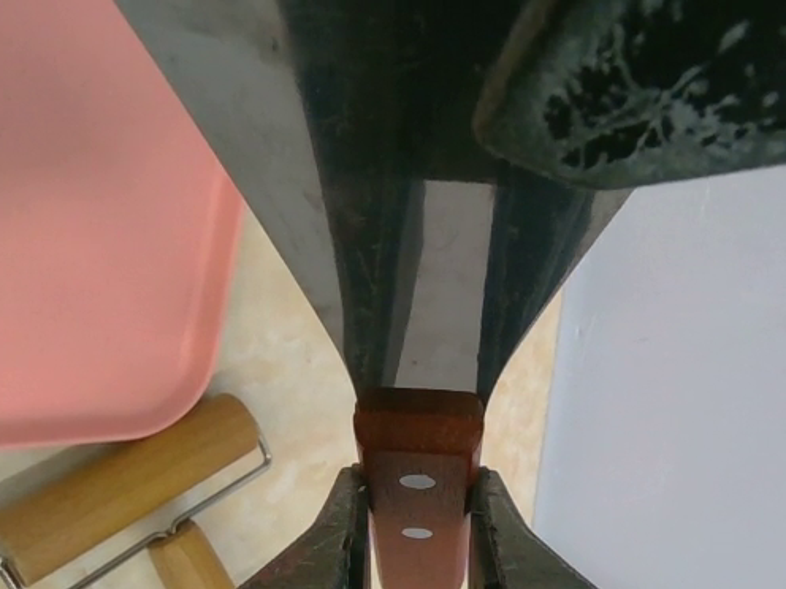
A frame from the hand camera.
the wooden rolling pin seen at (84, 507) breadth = 2.8cm
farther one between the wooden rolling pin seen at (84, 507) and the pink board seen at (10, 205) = The wooden rolling pin
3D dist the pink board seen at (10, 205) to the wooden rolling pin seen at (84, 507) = 11.2cm
